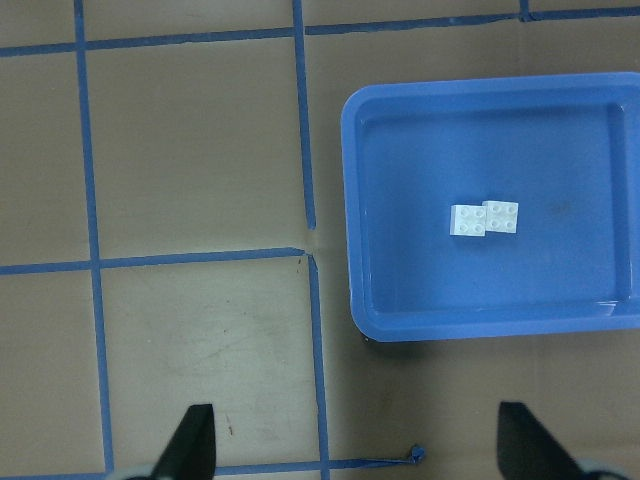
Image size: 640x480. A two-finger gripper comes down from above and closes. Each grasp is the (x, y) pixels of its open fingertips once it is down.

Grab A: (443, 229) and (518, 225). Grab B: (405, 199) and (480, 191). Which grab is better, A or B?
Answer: A

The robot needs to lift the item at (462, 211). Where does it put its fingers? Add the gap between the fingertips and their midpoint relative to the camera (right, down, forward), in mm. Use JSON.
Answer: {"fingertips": [[480, 244], [481, 192]], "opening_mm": 57, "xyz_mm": [171, -23, 506]}

